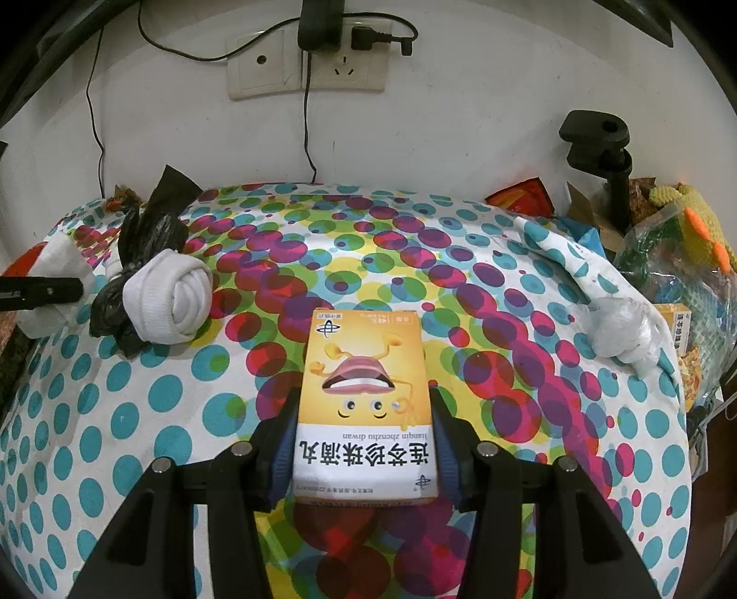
Question: Estimate the yellow medicine box's real width, not how big it looks in the image. Give it in cm. Leave out the unit.
Answer: 5.0

Question: what is distance of the dotted tabletop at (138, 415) to the camera
Give it in cm. Leave out the unit.
Answer: 11.6

